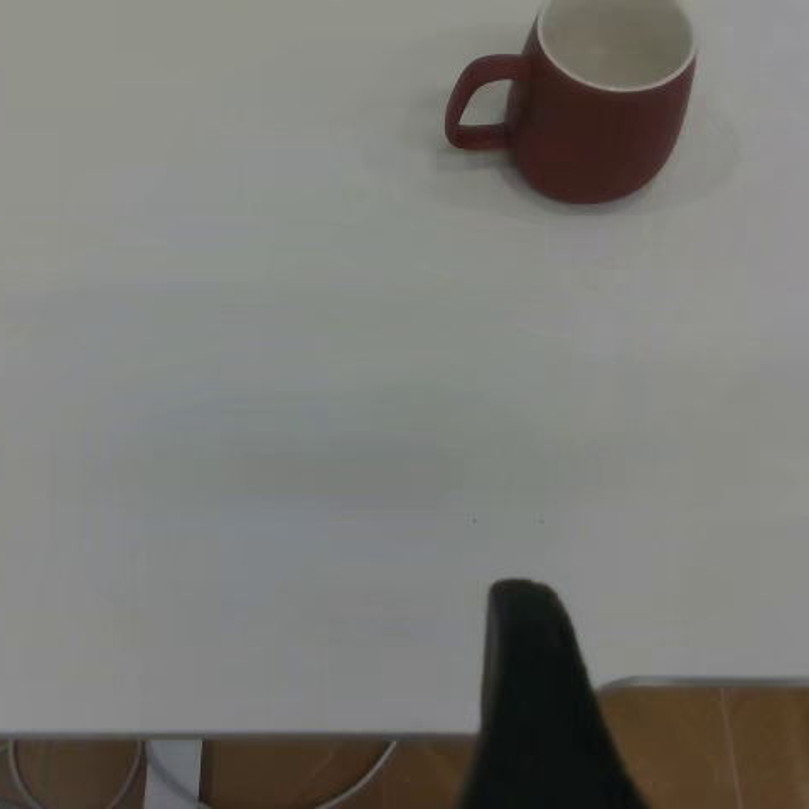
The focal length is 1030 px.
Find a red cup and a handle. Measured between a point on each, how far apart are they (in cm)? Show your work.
Red cup: at (600, 76), depth: about 55.2 cm
Handle: at (491, 68), depth: about 54.0 cm
Offset in the image plane: about 6.0 cm
Depth offset = 55.2 - 54.0 = 1.2 cm
Distance = sqrt(offset in the image plane^2 + depth offset^2) = sqrt(6.0^2 + 1.2^2) = 6.1 cm
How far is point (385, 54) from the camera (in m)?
0.635
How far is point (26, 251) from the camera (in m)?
0.582
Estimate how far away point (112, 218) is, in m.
0.590
